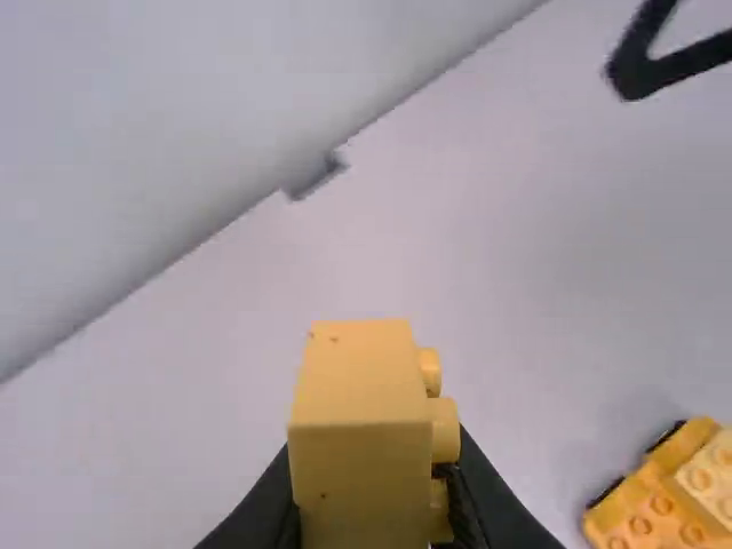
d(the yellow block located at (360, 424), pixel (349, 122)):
17.6 inches
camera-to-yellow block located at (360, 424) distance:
2.3 inches
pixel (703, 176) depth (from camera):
13.8 inches
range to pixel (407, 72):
18.6 inches
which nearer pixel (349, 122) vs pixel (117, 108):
Pixel (117, 108)
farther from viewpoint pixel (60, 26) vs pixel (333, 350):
Pixel (60, 26)
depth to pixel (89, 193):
13.9 inches
